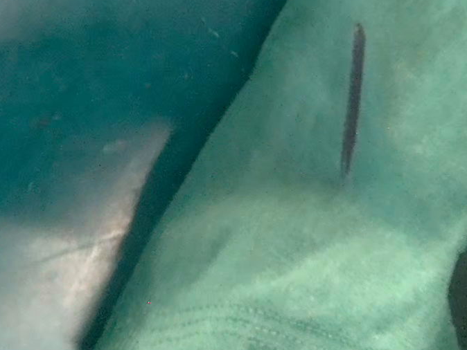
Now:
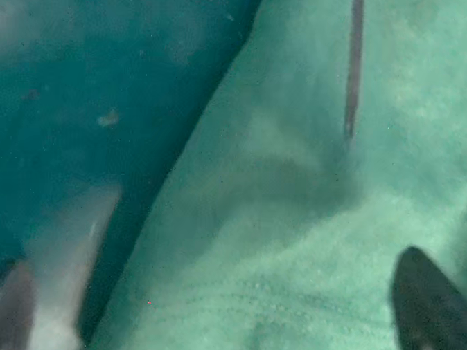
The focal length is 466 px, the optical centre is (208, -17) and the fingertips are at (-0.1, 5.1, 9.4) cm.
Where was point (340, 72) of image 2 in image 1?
[339, 110]
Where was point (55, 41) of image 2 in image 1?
[66, 72]
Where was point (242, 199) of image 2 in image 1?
[239, 227]
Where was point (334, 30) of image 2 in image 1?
[335, 69]
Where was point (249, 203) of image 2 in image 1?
[246, 231]
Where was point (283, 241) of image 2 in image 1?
[278, 268]
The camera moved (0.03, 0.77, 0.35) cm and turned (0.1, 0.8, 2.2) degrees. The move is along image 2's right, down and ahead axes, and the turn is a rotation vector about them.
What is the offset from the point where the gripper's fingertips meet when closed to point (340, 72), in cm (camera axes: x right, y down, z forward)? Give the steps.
Match in image 1: (339, 110)
Lens distortion: small, but non-square pixels can throw off triangulation
Estimated depth ≈ 10.9 cm
Right of the camera = (x - centre x) × depth / focal length = (340 - 208) × 10.9 / 466 = 3.1 cm
Down from the camera = (y - centre y) × depth / focal length = (72 - (-17)) × 10.9 / 466 = 2.1 cm
From the fingertips = (right, down, depth) - fingertips = (3.1, 2.1, 10.9) - (-0.1, 5.1, 9.4) = (3.2, -3.0, 1.5) cm
Between the fingers? no
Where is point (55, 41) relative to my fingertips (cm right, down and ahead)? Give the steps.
Match in image 1: (66, 72)
Lens distortion: small
Without the rotation = (66, 72) rotated by (-0.1, -0.8, -2.2) degrees = (62, 79)
Shift in y = 79 - 41 = 38 px
Pixels from centre = 79 - (-17) = 96 px
Depth = (focal length × move down - pixels from centre × move ahead) / shift = (466 × 0.77 - 96 × 0.35) / 38 = (358.82 - 33.6) / 38 = 325.22 / 38 = 8.6 cm
Right of the camera = (x - centre x) × depth / focal length = (55 - 208) × 8.6 / 466 = -2.8 cm
Down from the camera = (y - centre y) × depth / focal length = (41 - (-17)) × 8.6 / 466 = 1.1 cm
From the fingertips = (right, down, depth) - fingertips = (-2.8, 1.1, 8.6) - (-0.1, 5.1, 9.4) = (-2.7, -4.0, -0.8) cm
Between the fingers? no
